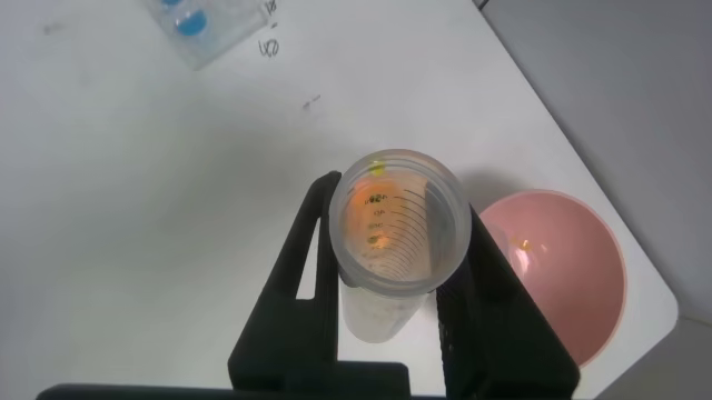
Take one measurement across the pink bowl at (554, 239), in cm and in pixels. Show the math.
Real size ≈ 13.5 cm
Edge pixels: (523, 192), (614, 329)
Size in the image = √((614 − 523)² + (329 − 192)²) = 164 px
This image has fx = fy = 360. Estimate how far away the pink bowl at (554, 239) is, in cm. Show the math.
Distance = focal length × real size / size in the image = 360 × 13.5 / 164 = 29.6 cm
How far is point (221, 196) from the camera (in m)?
0.325
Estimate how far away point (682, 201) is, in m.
0.302
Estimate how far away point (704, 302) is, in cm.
35.4
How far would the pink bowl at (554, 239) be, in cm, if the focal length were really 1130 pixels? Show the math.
Distance = focal length × real size / size in the image = 1130 × 13.5 / 164 = 93.0 cm
